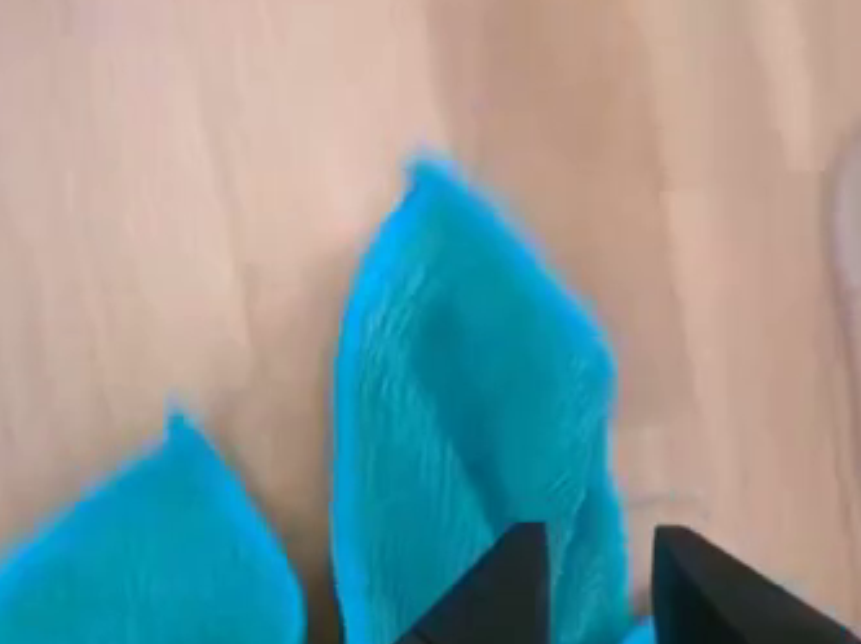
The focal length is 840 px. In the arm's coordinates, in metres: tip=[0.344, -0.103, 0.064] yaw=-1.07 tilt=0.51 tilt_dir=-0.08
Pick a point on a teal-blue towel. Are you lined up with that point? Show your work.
Teal-blue towel: at (458, 417)
Going straight down, the gripper lands at: (488, 536)
Error right in the picture ≈ -0.009 m
Error up in the picture ≈ 0.025 m
Picture right, in the arm's axes = (cos(yaw), sin(yaw)) = (cos(-1.07), sin(-1.07)) = (0.480, -0.877)
Picture up, in the arm's axes = (-sin(yaw), cos(yaw)) = (0.877, 0.480)
Move = error right × picture right + error up × picture up = -0.009 × (0.480, -0.877) + 0.025 × (0.877, 0.480) = (0.018, 0.020) m
New position = tip + move = (0.344, -0.103) + (0.018, 0.020) = (0.362, -0.083) m
Distance to move = √(0.018² + 0.020²) = 0.027 m
Lined up (within 0.02 m)? 0.027 ≥ 0.02, so no
